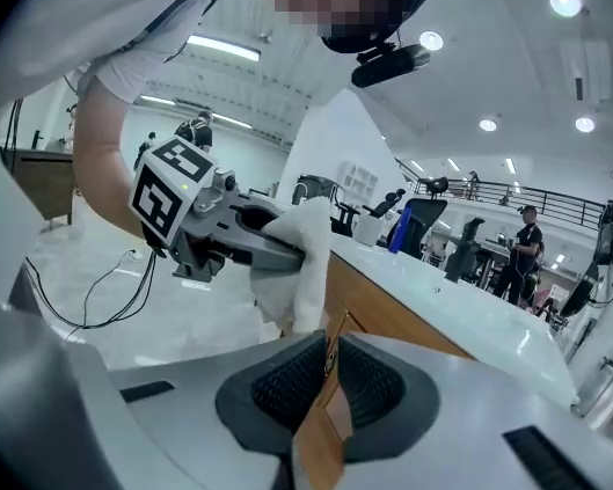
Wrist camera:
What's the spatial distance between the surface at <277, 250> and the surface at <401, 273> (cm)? 26.1 cm
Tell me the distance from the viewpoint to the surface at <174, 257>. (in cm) 17.6 cm
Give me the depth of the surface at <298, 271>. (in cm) 19.8 cm
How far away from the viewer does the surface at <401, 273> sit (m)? 0.315 m
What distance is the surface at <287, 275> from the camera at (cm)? 20.0 cm
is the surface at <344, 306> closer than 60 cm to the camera yes
